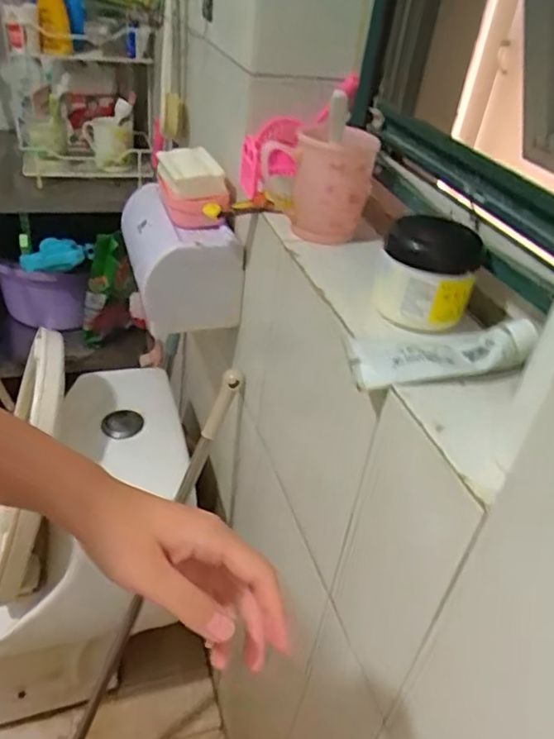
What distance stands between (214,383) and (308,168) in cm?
51.2

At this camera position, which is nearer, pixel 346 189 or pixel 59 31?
pixel 346 189

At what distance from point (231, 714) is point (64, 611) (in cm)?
47.3

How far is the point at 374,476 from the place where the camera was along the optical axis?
1.629 ft

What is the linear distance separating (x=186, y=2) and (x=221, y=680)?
1.21m

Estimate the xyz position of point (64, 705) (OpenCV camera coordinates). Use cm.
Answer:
(-41.0, 64.8, 113.9)

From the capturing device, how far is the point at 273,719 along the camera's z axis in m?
1.11

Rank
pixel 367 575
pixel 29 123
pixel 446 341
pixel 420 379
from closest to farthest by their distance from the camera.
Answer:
1. pixel 420 379
2. pixel 446 341
3. pixel 367 575
4. pixel 29 123

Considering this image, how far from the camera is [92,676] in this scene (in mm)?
1179

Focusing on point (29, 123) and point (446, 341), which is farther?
point (29, 123)

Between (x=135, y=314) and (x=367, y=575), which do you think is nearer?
(x=367, y=575)

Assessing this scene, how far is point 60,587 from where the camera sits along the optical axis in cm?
89.6

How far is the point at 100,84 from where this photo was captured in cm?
135.9

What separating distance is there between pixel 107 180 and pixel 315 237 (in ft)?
2.69

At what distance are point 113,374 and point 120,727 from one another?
2.252 ft

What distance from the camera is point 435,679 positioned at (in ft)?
1.37

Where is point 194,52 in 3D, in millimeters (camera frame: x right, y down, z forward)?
(-120, -462, 861)

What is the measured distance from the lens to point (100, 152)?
4.084 feet

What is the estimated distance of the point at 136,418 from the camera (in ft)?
3.11

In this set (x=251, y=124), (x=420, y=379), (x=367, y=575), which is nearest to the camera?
(x=420, y=379)

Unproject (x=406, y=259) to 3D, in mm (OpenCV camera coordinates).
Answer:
(101, -86, 461)

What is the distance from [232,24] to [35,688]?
46.62 inches

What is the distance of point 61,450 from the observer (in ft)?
1.11
